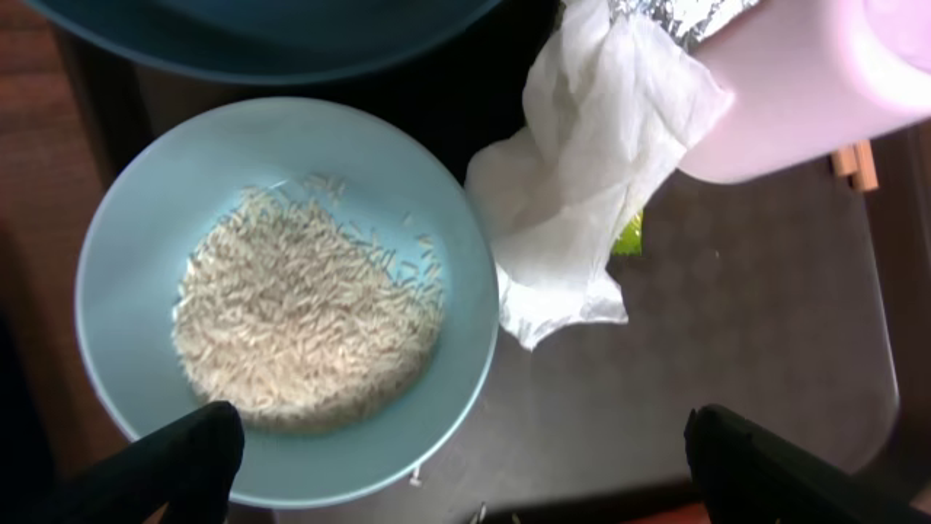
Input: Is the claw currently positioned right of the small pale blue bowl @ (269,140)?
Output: Yes
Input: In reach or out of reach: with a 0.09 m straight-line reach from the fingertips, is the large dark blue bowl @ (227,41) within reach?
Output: No
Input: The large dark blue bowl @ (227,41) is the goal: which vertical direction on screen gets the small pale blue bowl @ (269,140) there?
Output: up
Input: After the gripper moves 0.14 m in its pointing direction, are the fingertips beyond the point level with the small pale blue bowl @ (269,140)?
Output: Yes
